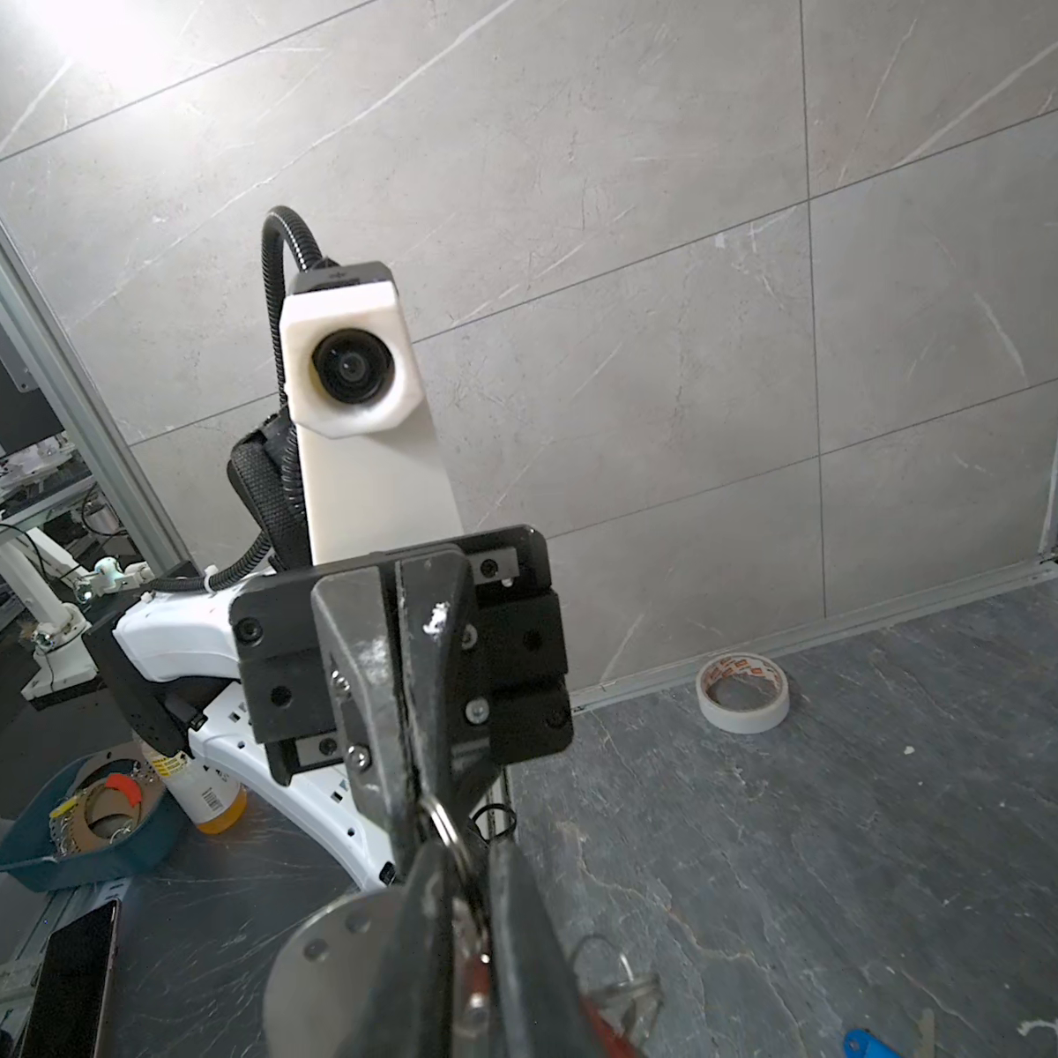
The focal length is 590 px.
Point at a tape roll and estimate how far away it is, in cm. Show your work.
Position in the image: (740, 681)
Endpoints: (742, 653), (742, 733)
Apparent size = 733 - 653 = 80 px
Real size ~ 9.0 cm
Depth = focal length * real size / apparent size = 590 * 9.0 / 80 = 66.4 cm
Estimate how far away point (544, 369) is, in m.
0.63
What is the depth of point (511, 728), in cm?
18.9
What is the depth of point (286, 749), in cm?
19.5
